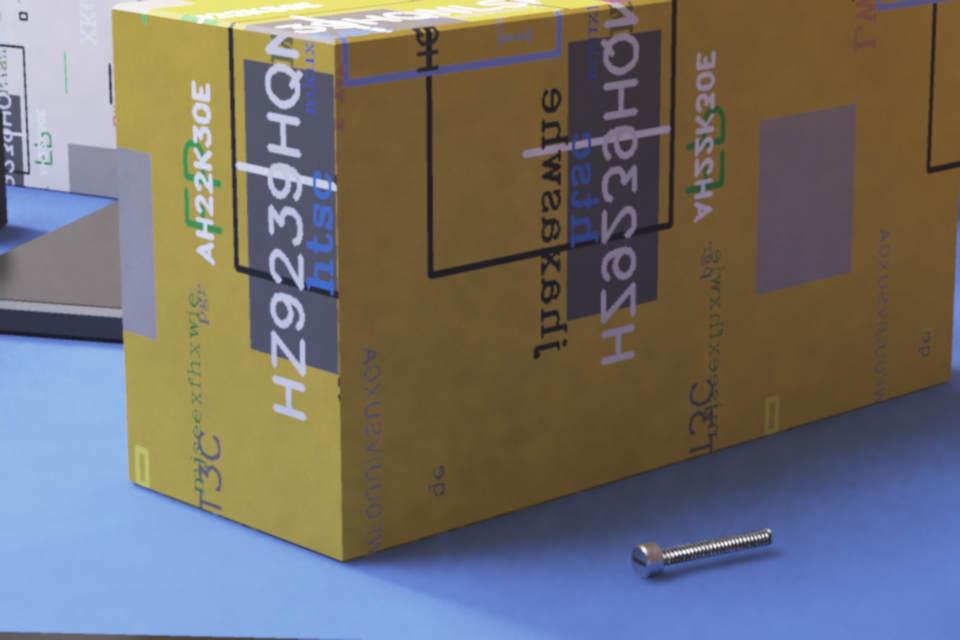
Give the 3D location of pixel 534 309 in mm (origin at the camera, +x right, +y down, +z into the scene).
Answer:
(10, -2, 463)

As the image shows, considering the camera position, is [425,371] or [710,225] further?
[710,225]

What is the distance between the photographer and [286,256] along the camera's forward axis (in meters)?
0.439

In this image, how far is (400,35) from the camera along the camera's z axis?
430mm

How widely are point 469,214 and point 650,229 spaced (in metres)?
0.046

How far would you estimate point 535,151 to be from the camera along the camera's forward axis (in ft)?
1.496

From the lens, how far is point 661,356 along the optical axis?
0.488m

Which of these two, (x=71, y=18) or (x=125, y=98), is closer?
(x=125, y=98)

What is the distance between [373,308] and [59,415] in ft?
0.383

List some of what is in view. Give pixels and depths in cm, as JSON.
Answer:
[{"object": "box", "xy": [516, 244], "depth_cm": 45.7}]

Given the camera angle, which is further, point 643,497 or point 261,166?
point 643,497

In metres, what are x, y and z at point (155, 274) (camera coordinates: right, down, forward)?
(-0.058, -0.008, 0.468)

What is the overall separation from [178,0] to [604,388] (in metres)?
0.103

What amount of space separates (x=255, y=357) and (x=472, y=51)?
64 millimetres

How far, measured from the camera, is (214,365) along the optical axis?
0.460 metres

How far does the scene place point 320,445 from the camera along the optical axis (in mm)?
441

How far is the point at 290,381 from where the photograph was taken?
0.444m

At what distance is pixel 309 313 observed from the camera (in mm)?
438
